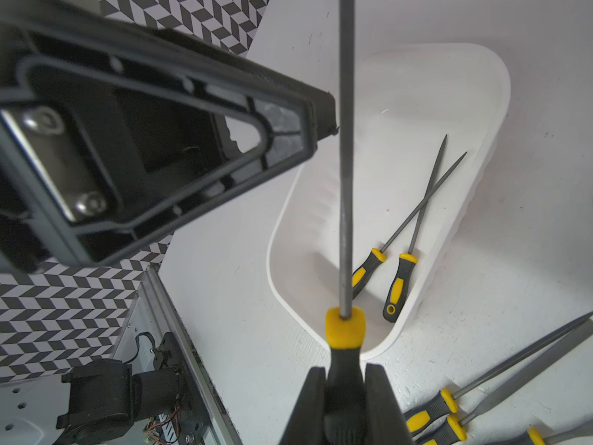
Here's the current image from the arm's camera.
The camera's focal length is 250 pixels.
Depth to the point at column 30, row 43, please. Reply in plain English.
6.5cm or so.
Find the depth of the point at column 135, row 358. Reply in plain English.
50.0cm, roughly.
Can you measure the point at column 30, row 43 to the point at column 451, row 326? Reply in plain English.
About 25.9cm, straight-line.
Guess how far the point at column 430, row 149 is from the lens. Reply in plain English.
Around 23.6cm.
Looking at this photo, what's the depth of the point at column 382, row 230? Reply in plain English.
24.9cm or so.
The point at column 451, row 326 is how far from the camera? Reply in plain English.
Looks like 19.4cm.
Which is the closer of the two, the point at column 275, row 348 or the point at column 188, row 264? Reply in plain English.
Going with the point at column 275, row 348.
